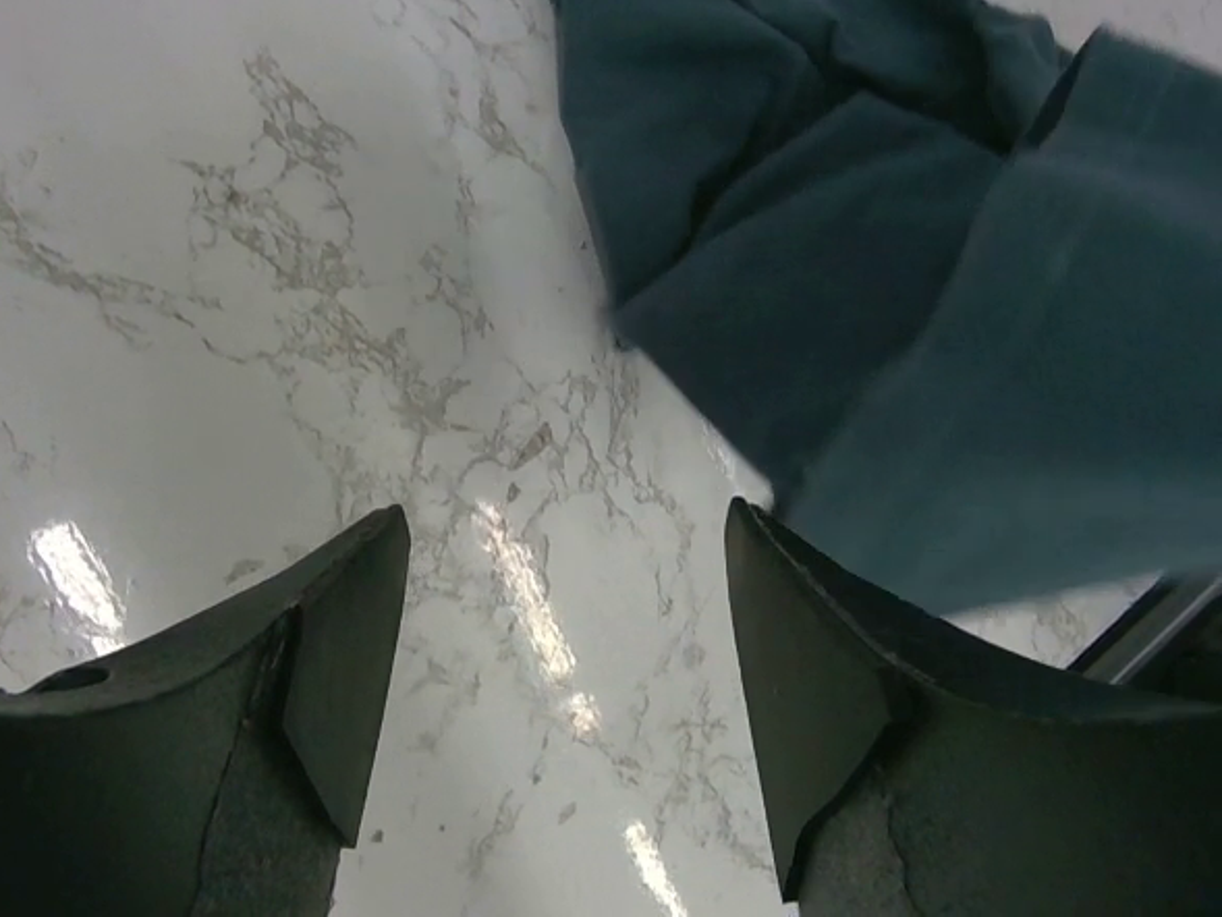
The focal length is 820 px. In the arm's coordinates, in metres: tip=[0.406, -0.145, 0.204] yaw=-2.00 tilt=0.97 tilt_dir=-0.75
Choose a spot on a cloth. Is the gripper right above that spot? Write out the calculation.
Cloth: pixel (1011, 420)
Where the gripper would land: (366, 478)
Gap right in the image ≈ 0.109 m
Gap up in the image ≈ 0.020 m
Image right, in the arm's axes = (cos(yaw), sin(yaw)) = (cos(-2.00), sin(-2.00)) = (-0.416, -0.909)
Image up, in the arm's axes = (-sin(yaw), cos(yaw)) = (0.909, -0.416)
Move = gap right * image right + gap up * image up = 0.109 * (-0.416, -0.909) + 0.020 * (0.909, -0.416) = (-0.027, -0.107) m
Goal = tip + move = (0.406, -0.145) + (-0.027, -0.107) = (0.379, -0.252) m
Distance to move = sqrt((-0.027)^2 + (-0.107)^2) = 0.110 m
Lined up (within 0.02 m)? 0.110 >= 0.02, so no
